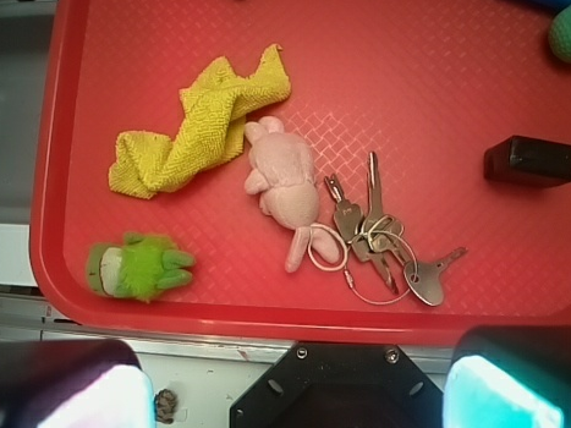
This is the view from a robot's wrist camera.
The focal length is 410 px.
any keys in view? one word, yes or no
Yes
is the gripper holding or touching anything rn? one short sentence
The gripper isn't holding or touching anything.
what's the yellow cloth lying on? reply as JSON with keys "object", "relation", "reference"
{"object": "yellow cloth", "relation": "on", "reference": "red tray"}
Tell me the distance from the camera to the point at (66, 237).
28.6 cm
